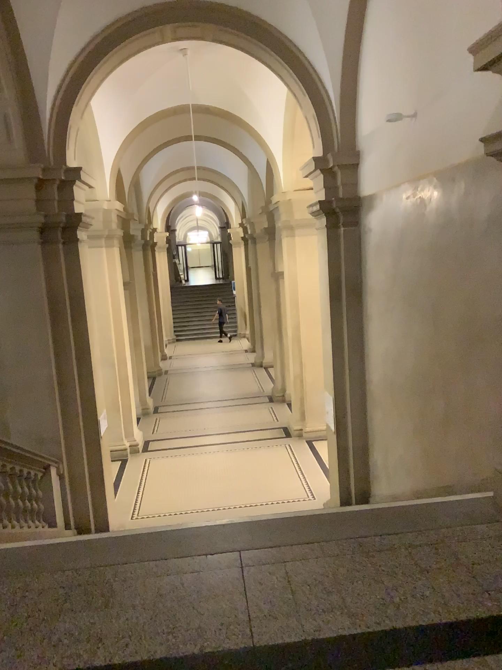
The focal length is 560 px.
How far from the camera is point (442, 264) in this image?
421cm

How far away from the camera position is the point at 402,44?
4.35 m

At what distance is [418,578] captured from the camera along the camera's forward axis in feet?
8.05

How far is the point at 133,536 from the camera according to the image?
2.98 metres

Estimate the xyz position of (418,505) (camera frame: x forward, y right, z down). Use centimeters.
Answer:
(309, 92, 95)

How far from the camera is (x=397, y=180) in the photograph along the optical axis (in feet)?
15.5

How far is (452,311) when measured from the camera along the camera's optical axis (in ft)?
13.5

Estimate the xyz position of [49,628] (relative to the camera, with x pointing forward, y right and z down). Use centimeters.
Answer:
(229, -83, 121)

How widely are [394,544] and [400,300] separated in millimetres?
2673

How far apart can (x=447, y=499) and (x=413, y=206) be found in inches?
97.8

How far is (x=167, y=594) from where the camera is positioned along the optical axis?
2.46 m

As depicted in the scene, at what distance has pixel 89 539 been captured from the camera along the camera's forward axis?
2.96 m

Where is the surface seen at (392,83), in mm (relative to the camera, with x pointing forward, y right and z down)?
(4520, 1137, -2020)

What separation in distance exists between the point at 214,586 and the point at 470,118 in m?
3.21

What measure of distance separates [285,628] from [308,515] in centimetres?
89

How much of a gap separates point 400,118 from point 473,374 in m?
2.13

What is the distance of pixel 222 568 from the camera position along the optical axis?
2.64 meters
